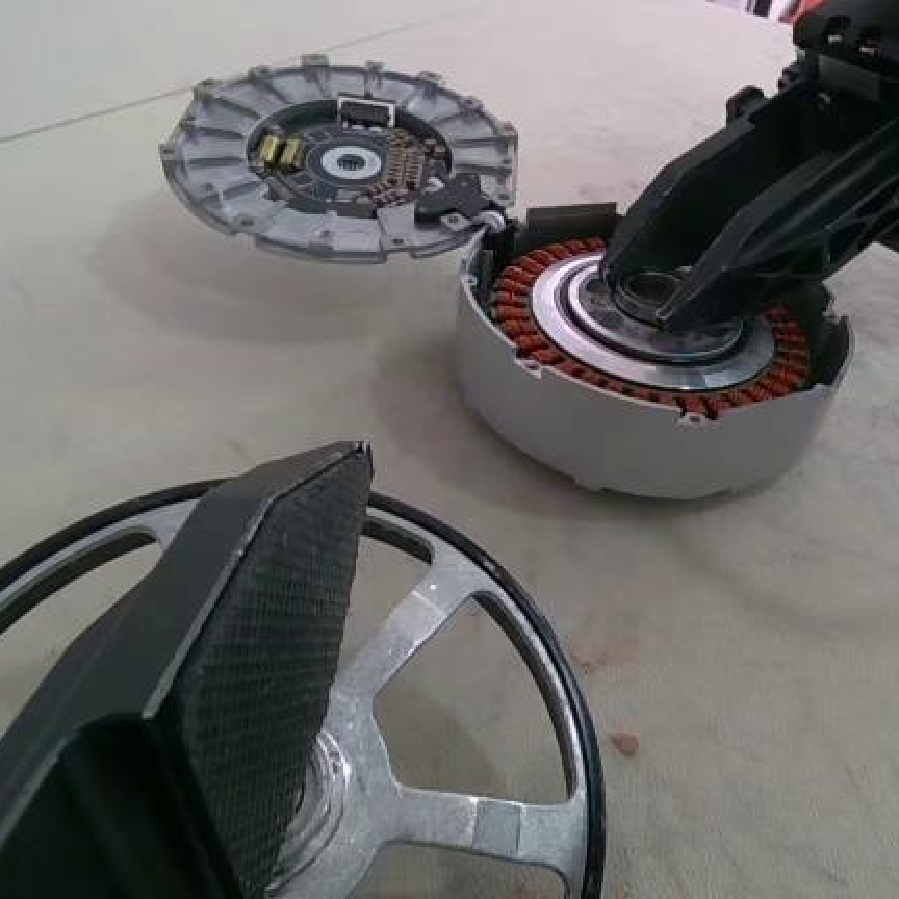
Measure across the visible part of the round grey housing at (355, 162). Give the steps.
Actual size ≈ 8.2 cm
Edge pixels: (168, 140), (515, 181)
Size in the image = √((515 − 168)² + (181 − 140)²) = 349 px
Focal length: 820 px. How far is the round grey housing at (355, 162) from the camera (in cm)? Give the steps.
Depth = focal length × actual size / size in the image = 820 × 8.2 / 349 = 19.3 cm
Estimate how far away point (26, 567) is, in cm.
10.5
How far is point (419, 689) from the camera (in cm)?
12.6
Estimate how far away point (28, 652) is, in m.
0.120
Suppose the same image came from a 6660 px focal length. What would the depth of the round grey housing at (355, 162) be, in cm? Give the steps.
Depth = focal length × actual size / size in the image = 6660 × 8.2 / 349 = 156.5 cm
